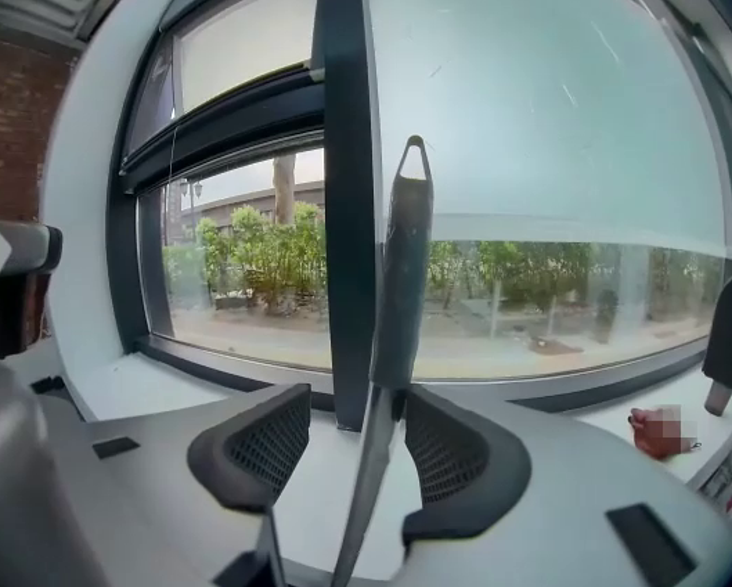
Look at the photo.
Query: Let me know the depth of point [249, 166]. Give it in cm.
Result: 43.5 centimeters
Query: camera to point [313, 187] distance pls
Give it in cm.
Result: 42.3 centimeters
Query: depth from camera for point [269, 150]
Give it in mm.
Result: 403 millimeters
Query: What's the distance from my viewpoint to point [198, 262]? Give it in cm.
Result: 54.0 centimeters
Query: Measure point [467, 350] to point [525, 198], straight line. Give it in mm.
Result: 356 millimeters
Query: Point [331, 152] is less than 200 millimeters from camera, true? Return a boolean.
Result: false
